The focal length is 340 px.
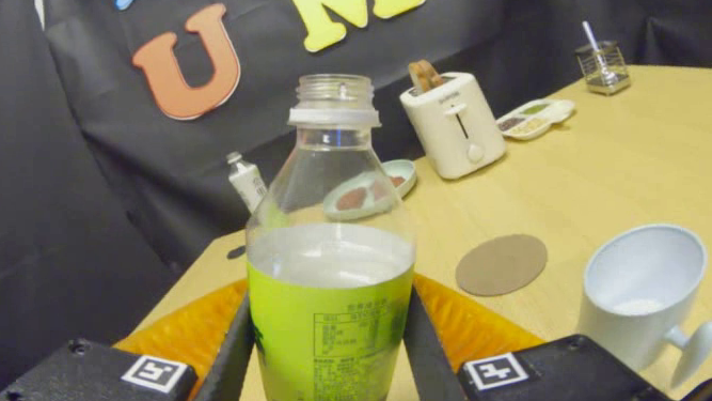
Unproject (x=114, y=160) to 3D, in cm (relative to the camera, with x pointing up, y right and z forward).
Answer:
(9.7, -68.9, 80.6)

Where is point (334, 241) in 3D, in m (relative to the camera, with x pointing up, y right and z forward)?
(-0.014, -0.006, 0.100)

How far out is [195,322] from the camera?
0.100 metres

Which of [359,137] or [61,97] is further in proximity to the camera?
[61,97]

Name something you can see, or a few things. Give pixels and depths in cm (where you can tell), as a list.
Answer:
- round brown coaster [501,263]: 32.3 cm
- orange mat [484,320]: 10.3 cm
- small white tube [244,178]: 61.2 cm
- shallow plate [373,189]: 10.5 cm
- glass [603,66]
- small divided dish [538,118]: 60.1 cm

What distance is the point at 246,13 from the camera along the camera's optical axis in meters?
0.718

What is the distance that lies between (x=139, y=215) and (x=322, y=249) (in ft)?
3.173

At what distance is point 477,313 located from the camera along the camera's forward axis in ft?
0.354

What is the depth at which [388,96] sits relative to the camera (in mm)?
778

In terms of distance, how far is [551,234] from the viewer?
318 mm

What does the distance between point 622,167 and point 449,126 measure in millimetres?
284

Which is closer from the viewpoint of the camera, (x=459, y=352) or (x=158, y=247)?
(x=459, y=352)

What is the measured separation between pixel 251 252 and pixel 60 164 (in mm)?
938

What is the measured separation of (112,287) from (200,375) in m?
0.901

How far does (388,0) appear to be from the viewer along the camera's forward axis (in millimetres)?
697

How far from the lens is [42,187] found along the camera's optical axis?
598 mm

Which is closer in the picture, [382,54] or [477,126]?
[477,126]

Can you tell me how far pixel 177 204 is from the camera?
0.895 m
